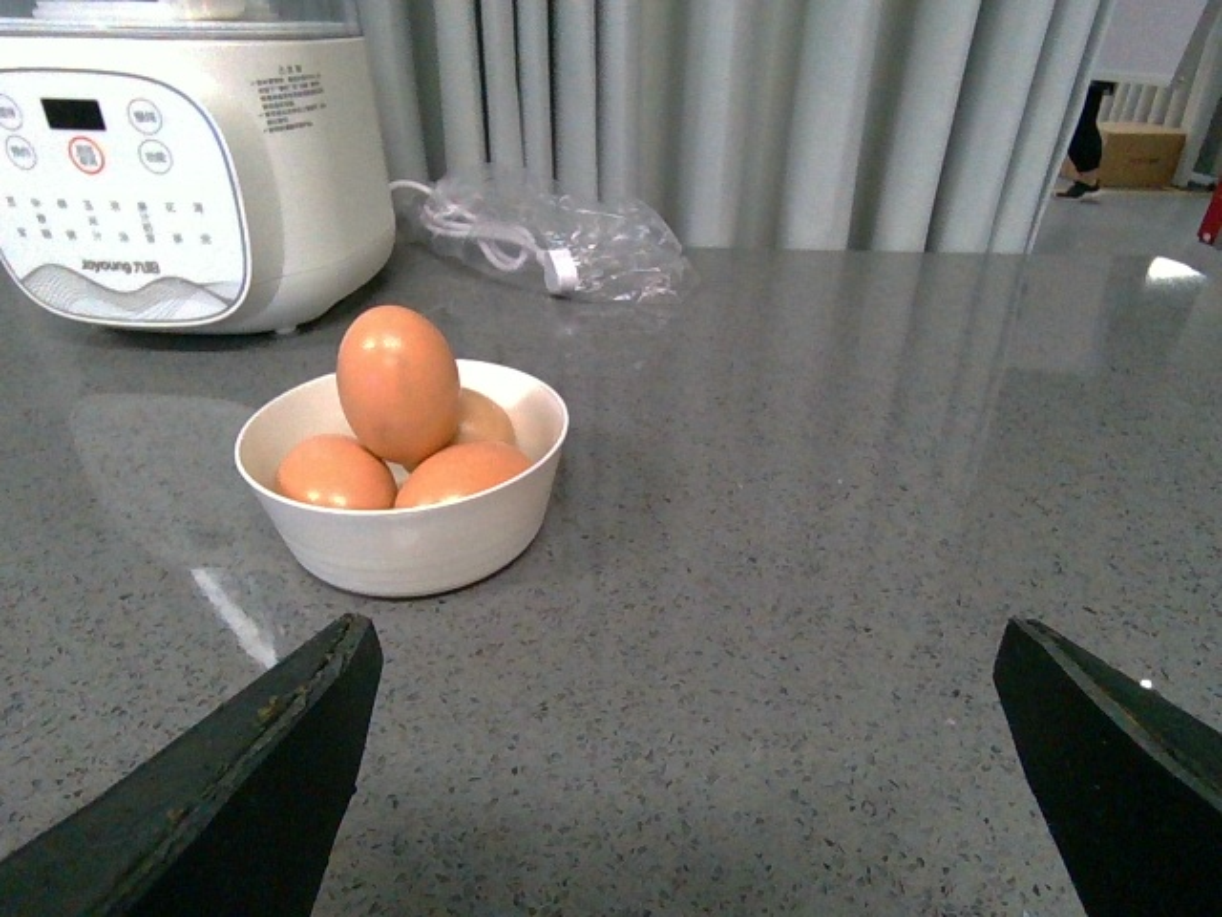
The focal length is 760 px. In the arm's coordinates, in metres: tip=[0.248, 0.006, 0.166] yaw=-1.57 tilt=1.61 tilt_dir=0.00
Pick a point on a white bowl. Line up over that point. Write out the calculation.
White bowl: pixel (409, 543)
Where the gripper would land: below the picture
Error right in the picture ≈ -0.073 m
Error up in the picture ≈ 0.124 m
Picture right, in the arm's axes = (cos(yaw), sin(yaw)) = (cos(-1.57), sin(-1.57)) = (0.001, -1.000)
Picture up, in the arm's axes = (-sin(yaw), cos(yaw)) = (1.000, 0.001)
Move = error right · picture right + error up · picture up = -0.073 · (0.001, -1.000) + 0.124 · (1.000, 0.001) = (0.124, 0.073) m
Target = tip + move = (0.248, 0.006) + (0.124, 0.073) = (0.372, 0.079) m
Length of the move = √(0.124² + 0.073²) = 0.144 m
Lined up to begin with (within 0.02 m)? 0.144 ≥ 0.02, so no
